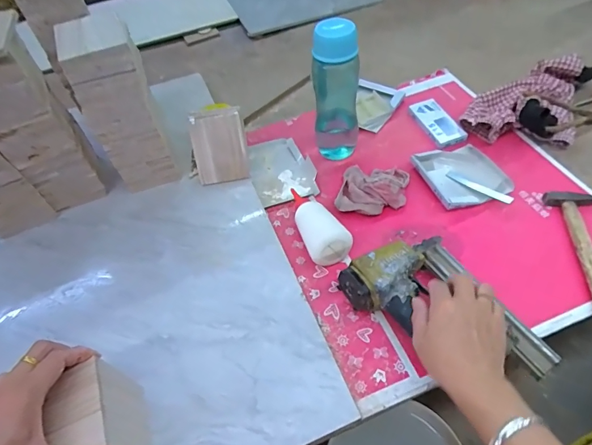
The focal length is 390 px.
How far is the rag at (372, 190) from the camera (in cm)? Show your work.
Opposite edges: (334, 201), (406, 201)
True span ≈ 12.1 cm
Apparent span = 406 − 334 = 72 px
Depth = focal length × true span / apparent span = 390 × 12.1 / 72 = 65.5 cm
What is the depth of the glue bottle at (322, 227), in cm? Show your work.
Opposite edges: (292, 188), (326, 265)
True span ≈ 13.2 cm
Apparent span = √((326 − 292)² + (265 − 188)²) = 84 px
Depth = focal length × true span / apparent span = 390 × 13.2 / 84 = 61.3 cm
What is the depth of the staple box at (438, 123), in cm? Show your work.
Opposite edges: (417, 102), (455, 143)
True span ≈ 10.9 cm
Apparent span = √((455 − 417)² + (143 − 102)²) = 56 px
Depth = focal length × true span / apparent span = 390 × 10.9 / 56 = 75.9 cm
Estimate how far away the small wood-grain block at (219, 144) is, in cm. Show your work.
Opposite edges: (211, 104), (224, 182)
True span ≈ 13.9 cm
Apparent span = √((224 − 211)² + (182 − 104)²) = 79 px
Depth = focal length × true span / apparent span = 390 × 13.9 / 79 = 68.6 cm
